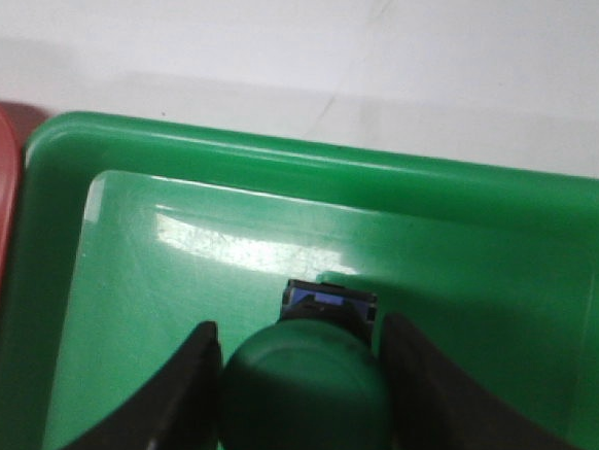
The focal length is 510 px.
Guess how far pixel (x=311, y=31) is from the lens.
~8.5 in
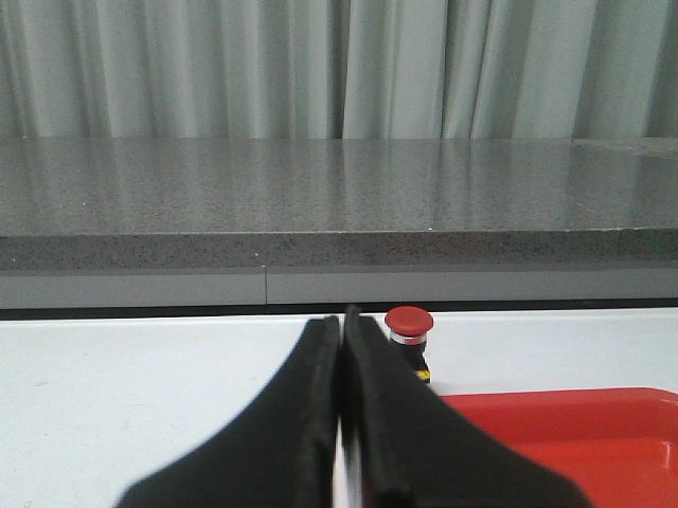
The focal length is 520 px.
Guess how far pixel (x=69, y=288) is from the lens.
~22.3 in
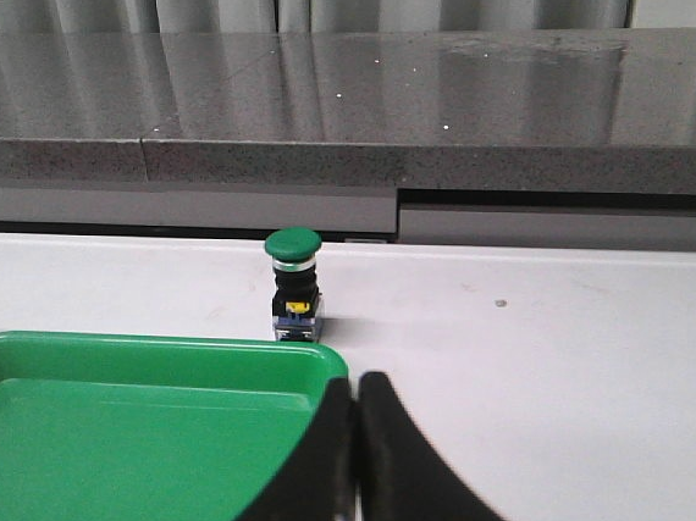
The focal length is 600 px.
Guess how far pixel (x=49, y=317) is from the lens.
~18.3 in
